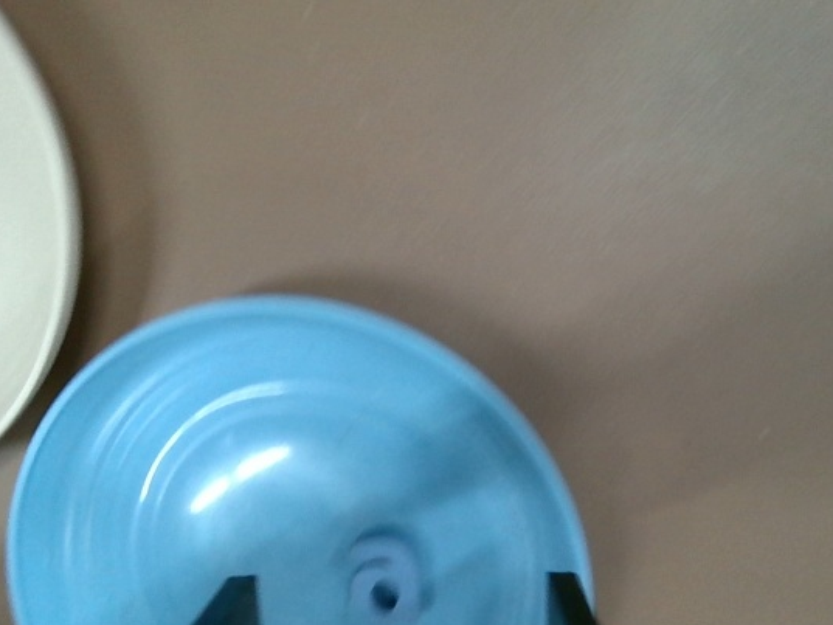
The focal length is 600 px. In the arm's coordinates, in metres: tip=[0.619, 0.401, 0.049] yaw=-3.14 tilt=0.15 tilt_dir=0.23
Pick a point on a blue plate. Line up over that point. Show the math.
Blue plate: at (298, 442)
Going straight down, the gripper lands at: (428, 526)
Error right in the image ≈ -0.044 m
Error up in the image ≈ 0.029 m
Image right, in the arm's axes = (cos(yaw), sin(yaw)) = (cos(-3.14), sin(-3.14)) = (-1.000, -0.002)
Image up, in the arm's axes = (-sin(yaw), cos(yaw)) = (0.002, -1.000)
Move = error right × image right + error up × image up = -0.044 × (-1.000, -0.002) + 0.029 × (0.002, -1.000) = (0.044, -0.029) m
New position = tip + move = (0.619, 0.401) + (0.044, -0.029) = (0.663, 0.372) m
Distance to move = √(0.044² + (-0.029)²) = 0.053 m
Lined up before the move (within 0.02 m)? 0.053 ≥ 0.02, so no
